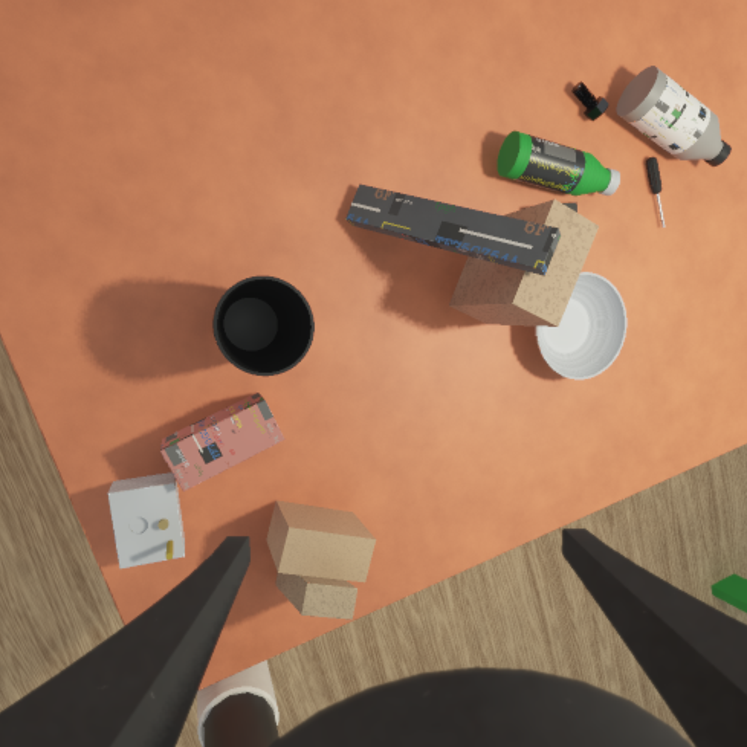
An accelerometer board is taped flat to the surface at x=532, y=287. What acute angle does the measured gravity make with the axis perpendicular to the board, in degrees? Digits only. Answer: 0
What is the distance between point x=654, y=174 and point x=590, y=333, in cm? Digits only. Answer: 21.7
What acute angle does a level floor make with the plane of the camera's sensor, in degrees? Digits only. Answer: 18
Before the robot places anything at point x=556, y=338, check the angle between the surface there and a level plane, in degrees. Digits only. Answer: 1
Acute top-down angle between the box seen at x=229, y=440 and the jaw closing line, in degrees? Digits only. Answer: 24
